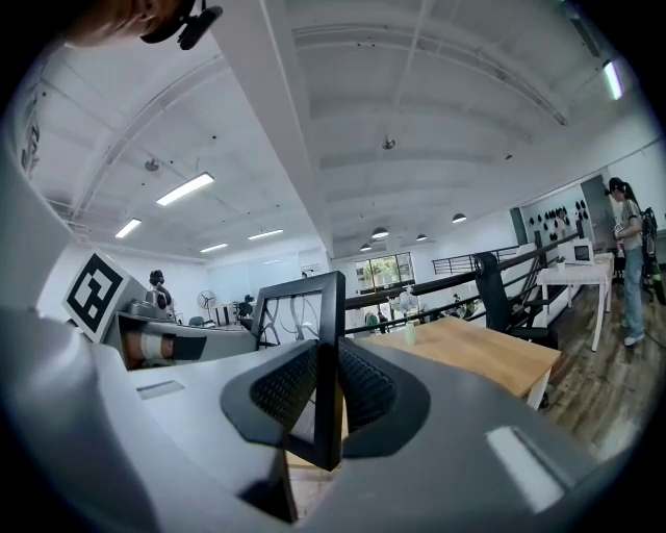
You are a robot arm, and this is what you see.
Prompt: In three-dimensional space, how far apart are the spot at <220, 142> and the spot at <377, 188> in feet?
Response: 13.4

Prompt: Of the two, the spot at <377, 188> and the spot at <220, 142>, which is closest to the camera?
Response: spot at <220, 142>

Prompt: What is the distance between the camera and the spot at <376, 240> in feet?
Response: 23.4

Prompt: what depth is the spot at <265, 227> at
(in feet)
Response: 18.6

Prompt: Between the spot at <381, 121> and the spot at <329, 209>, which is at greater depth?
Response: spot at <329, 209>

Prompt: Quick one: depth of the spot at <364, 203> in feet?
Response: 16.8

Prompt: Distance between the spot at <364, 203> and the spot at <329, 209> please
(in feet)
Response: 4.0

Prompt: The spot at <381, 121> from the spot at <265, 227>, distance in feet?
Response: 16.5

